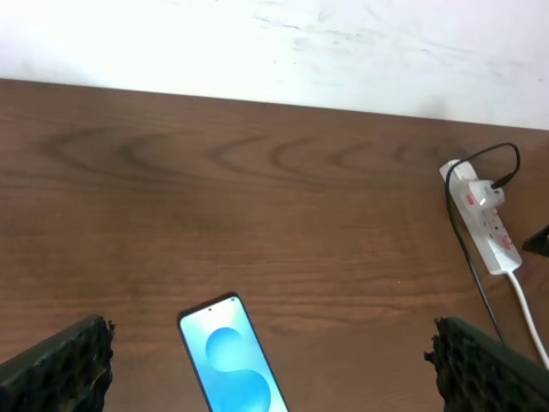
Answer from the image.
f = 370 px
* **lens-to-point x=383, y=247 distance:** 55.0 centimeters.
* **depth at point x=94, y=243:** 40.6 centimeters.
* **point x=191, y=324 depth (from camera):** 39.6 centimeters.
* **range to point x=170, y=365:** 37.8 centimeters.
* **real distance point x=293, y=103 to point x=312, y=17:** 15.7 centimeters.
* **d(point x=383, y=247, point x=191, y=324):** 30.0 centimeters.
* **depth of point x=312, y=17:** 47.7 centimeters.
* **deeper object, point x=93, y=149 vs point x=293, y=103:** Point x=293, y=103.
